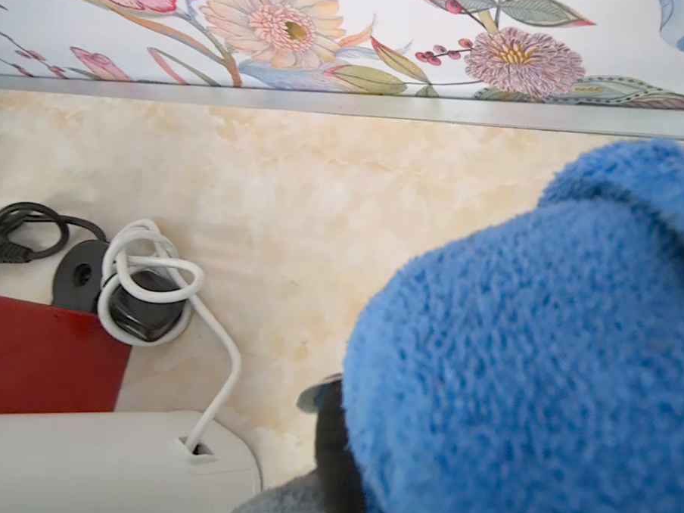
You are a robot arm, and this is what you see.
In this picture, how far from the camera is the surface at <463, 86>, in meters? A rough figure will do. It's about 0.39 m away.
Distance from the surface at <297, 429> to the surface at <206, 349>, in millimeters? That's roughly 103 mm.
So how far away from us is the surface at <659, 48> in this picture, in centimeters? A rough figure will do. The surface at <659, 48> sits about 28 cm away.
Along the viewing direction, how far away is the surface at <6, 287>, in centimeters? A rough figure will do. I'd estimate 56 cm.
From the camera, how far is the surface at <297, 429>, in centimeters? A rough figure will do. It's 39 cm away.
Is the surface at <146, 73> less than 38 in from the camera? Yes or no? Yes.
